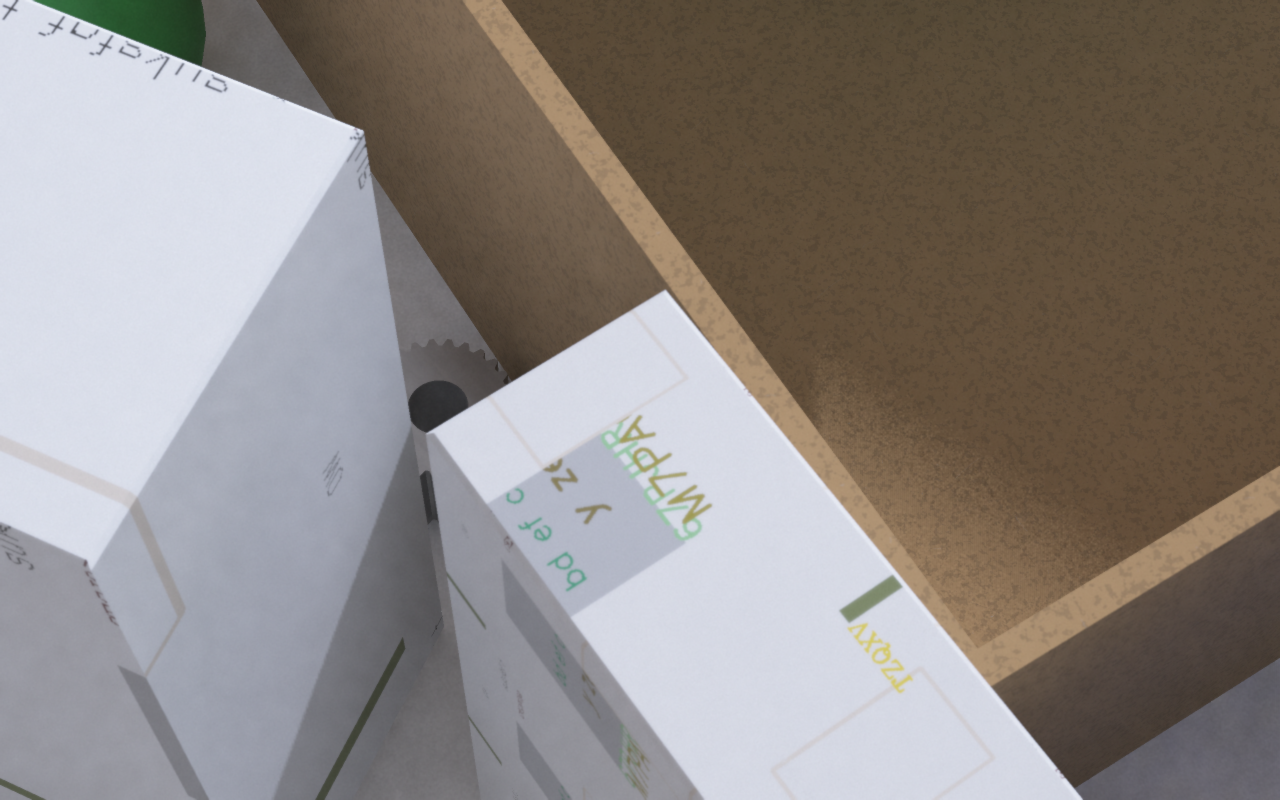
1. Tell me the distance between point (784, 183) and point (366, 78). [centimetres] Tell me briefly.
Looks like 9.7 cm.
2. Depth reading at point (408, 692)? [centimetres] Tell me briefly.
Somewhere near 42.7 cm.
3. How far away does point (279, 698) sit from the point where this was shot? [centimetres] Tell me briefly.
About 34.5 cm.
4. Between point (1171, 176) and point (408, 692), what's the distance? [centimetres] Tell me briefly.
20.5 cm or so.
